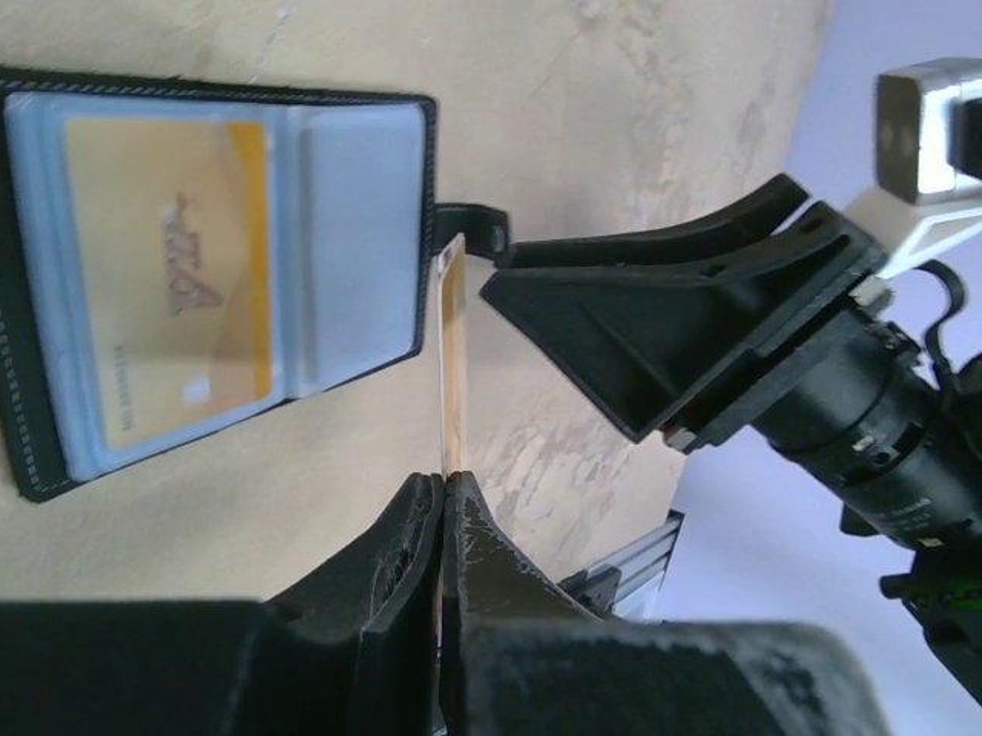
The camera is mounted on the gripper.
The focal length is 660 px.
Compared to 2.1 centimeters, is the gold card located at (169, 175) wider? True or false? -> true
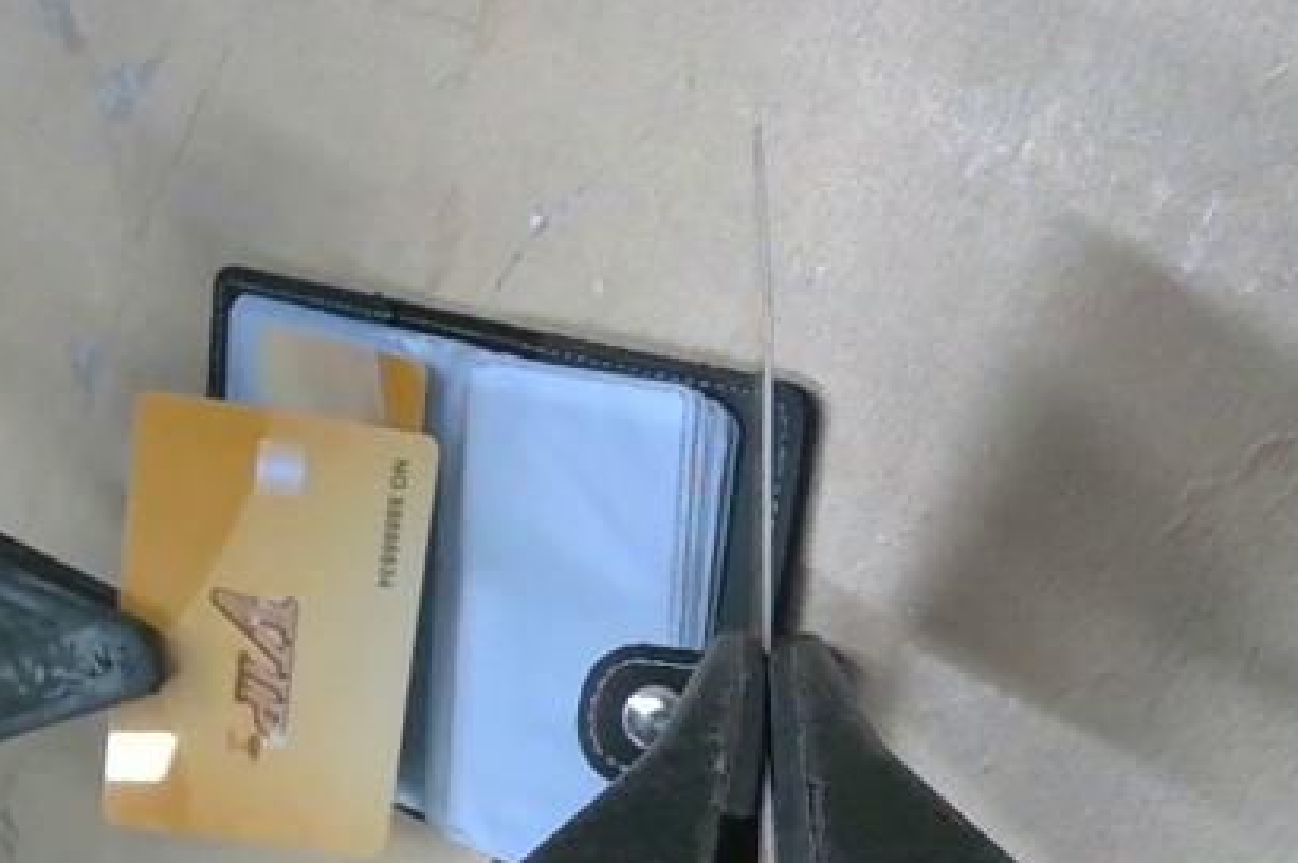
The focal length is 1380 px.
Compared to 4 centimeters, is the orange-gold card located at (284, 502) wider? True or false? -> true
